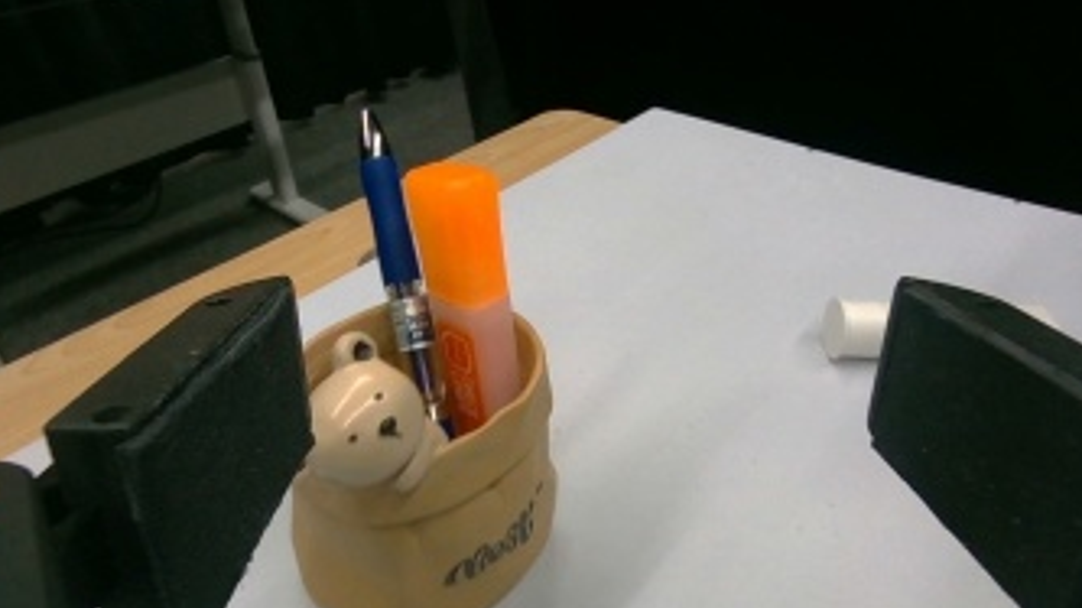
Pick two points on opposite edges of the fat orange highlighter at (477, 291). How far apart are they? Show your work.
Physical size ≈ 2.1 cm
Endpoints: (433, 301), (507, 286)
Apparent size = sqrt((507 - 433)^2 + (301 - 286)^2) = 76 px
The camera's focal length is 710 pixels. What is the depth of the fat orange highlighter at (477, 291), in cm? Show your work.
Distance = focal length * physical size / apparent size = 710 * 2.1 / 76 = 19.6 cm
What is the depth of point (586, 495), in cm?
25.7
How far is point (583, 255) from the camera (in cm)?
38.5
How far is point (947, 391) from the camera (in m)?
0.090
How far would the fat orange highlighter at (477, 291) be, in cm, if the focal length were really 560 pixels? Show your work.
Distance = focal length * physical size / apparent size = 560 * 2.1 / 76 = 15.5 cm
